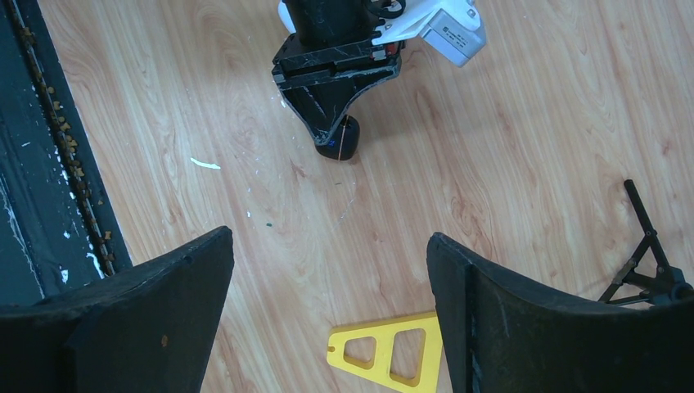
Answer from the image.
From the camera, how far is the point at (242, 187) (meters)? About 0.384 m.
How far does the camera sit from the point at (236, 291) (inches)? About 15.2 in.
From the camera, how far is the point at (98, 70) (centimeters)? About 37.4 cm.
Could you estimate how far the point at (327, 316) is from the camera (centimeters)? About 39.1 cm.
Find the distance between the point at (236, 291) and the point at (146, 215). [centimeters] About 12.9 cm.
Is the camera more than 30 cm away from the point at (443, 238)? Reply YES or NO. NO.
